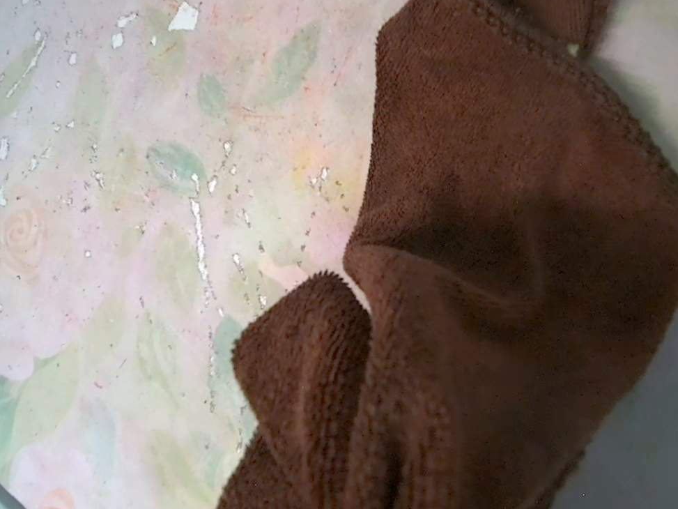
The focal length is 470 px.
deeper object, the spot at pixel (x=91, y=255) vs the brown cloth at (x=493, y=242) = the spot at pixel (x=91, y=255)
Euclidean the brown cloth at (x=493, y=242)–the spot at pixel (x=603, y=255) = 29 mm
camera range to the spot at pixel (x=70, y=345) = 232 mm
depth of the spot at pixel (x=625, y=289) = 121 mm
